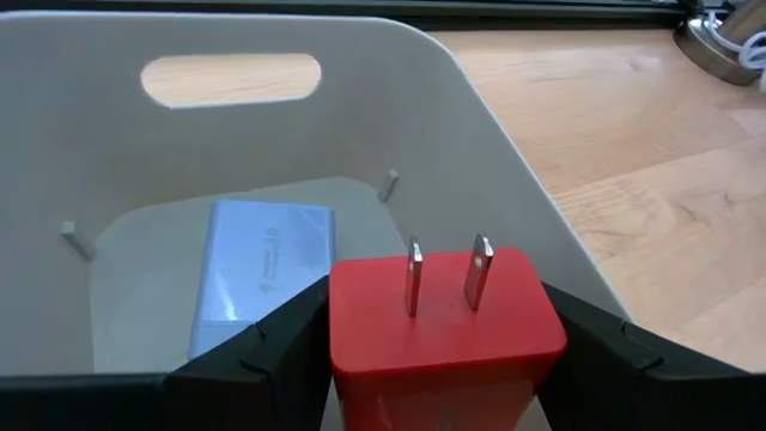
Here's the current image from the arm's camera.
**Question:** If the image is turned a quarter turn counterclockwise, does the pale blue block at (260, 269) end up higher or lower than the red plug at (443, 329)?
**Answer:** lower

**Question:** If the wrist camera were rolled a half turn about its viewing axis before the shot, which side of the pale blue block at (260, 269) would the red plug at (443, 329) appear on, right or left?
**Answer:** left

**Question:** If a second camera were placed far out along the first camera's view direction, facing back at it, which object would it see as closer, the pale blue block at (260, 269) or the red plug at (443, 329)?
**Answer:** the pale blue block

